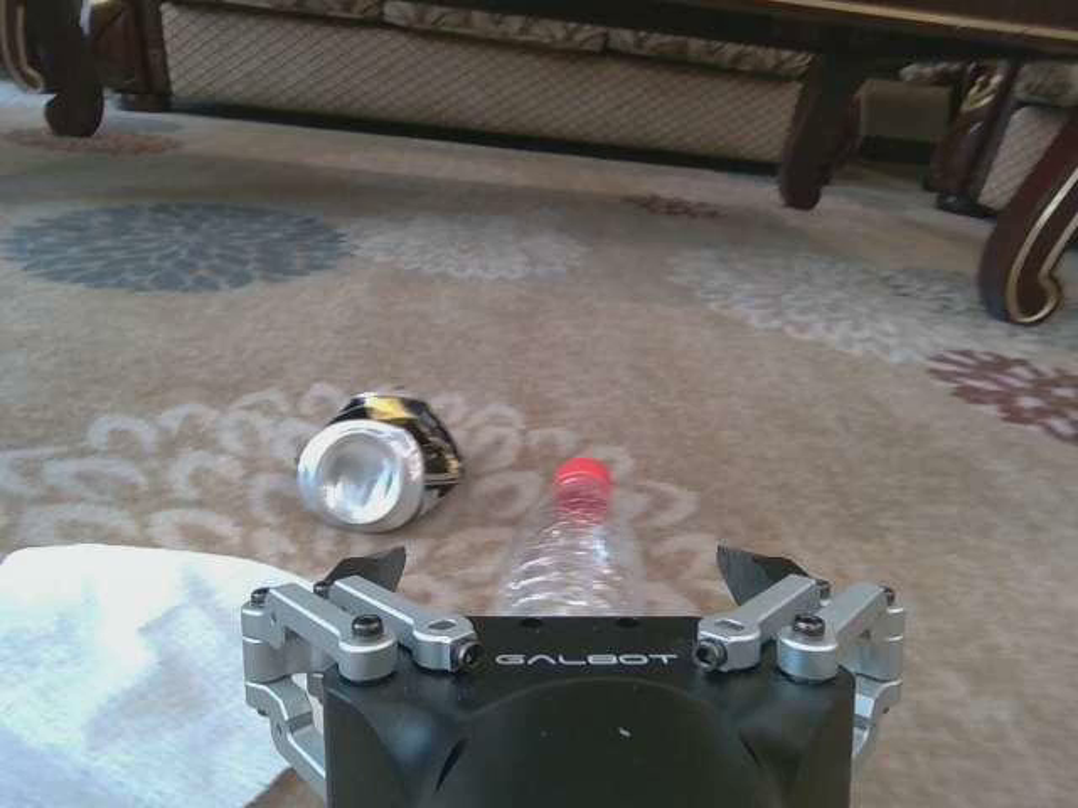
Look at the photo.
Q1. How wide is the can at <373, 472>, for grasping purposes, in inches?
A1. 4 in.

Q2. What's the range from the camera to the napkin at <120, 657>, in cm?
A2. 24 cm.

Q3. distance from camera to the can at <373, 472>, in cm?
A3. 35 cm.

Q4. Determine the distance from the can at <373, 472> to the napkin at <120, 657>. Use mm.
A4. 139 mm.

